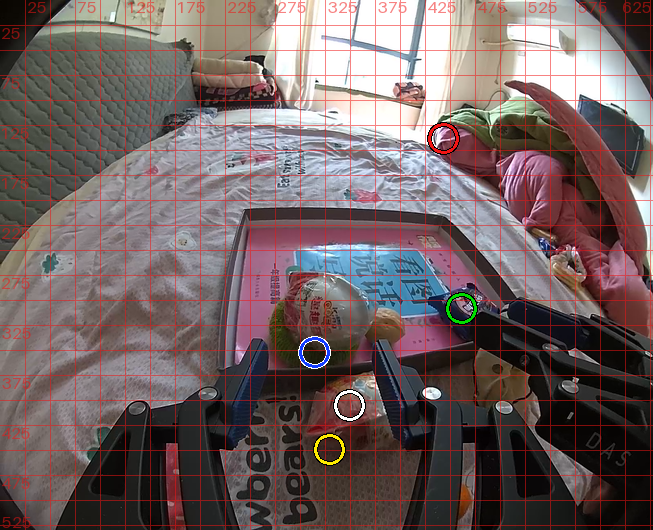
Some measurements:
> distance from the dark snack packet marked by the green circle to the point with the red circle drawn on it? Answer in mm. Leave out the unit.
915
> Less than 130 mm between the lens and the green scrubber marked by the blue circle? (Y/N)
N
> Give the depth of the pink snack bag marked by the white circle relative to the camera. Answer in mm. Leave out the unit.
124
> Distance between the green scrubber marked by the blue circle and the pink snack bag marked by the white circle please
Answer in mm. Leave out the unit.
56
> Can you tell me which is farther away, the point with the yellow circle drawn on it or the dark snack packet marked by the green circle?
dark snack packet marked by the green circle
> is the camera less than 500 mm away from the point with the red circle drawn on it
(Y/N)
N
